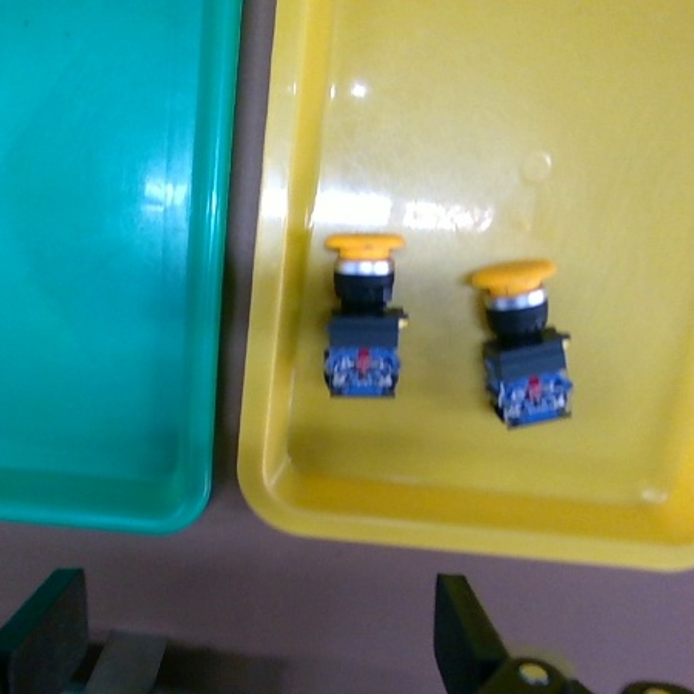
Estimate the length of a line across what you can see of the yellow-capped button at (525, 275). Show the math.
Real span ≈ 3.9 cm
Edges: (474, 286), (555, 270)
Apparent span = √((555 - 474)² + (286 - 270)²) = 83 px
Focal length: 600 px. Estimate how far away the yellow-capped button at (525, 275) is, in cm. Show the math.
Depth = focal length · real span / apparent span = 600 · 3.9 / 83 = 28.2 cm
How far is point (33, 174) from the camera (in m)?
0.297
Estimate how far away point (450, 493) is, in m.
0.329
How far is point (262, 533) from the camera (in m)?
0.336
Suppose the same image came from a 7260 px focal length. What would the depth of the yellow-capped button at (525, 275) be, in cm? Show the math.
Depth = focal length · real span / apparent span = 7260 · 3.9 / 83 = 341.1 cm
